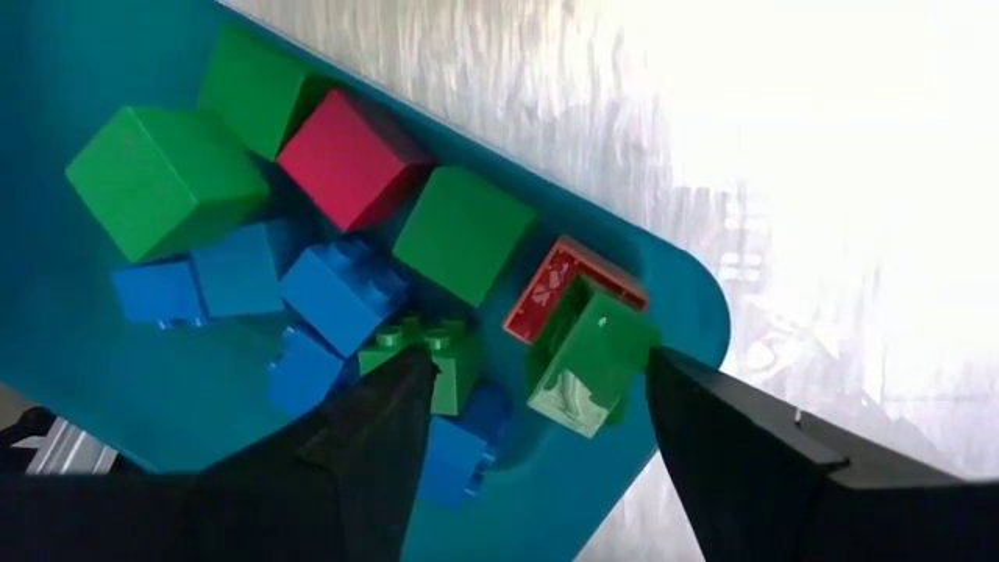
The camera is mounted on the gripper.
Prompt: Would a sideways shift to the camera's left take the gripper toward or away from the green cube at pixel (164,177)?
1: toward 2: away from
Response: 1: toward

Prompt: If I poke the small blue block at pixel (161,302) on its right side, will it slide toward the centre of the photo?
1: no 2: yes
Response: 1: no

